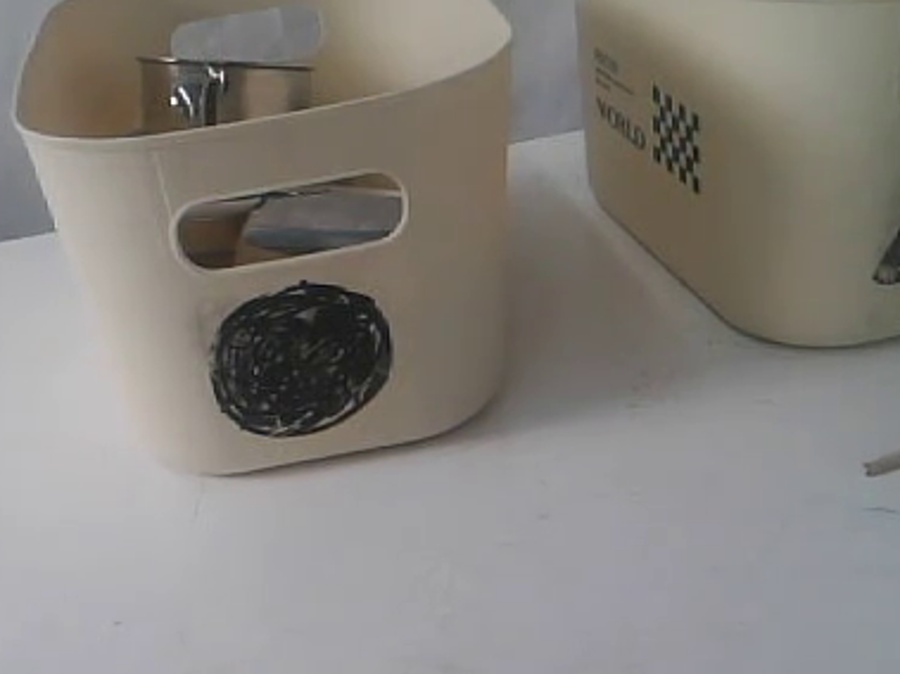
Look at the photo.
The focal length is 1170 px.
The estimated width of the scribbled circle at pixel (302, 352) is 7.2cm.
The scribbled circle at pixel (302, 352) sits 45.5cm from the camera.
